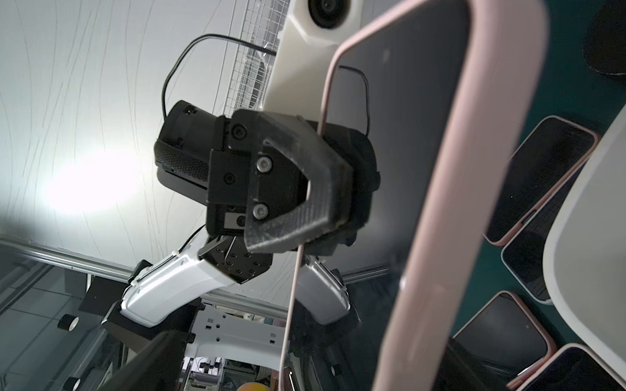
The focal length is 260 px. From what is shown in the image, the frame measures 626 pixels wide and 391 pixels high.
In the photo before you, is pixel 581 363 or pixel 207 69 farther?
pixel 207 69

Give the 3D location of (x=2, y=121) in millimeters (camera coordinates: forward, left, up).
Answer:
(556, 708, 157)

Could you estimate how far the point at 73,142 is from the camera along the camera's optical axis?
576 mm

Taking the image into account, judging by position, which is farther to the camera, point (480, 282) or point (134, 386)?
point (480, 282)

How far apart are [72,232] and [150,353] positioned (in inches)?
33.56

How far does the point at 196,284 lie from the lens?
28.0 cm

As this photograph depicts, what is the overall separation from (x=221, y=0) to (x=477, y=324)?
0.63 m

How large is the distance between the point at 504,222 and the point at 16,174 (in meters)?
1.01

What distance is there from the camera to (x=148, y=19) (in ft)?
1.60

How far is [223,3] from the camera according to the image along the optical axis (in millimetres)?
483

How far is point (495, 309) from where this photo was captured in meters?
0.33

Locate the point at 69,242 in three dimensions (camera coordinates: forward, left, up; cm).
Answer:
(68.9, 68.1, -12.3)

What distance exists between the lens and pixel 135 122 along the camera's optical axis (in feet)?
1.84

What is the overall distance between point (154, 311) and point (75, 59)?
0.53 meters

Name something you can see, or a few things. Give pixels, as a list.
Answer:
- phone (421, 174)

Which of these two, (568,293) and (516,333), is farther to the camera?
(516,333)

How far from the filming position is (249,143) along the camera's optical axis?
13.2cm

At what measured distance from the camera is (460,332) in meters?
0.36
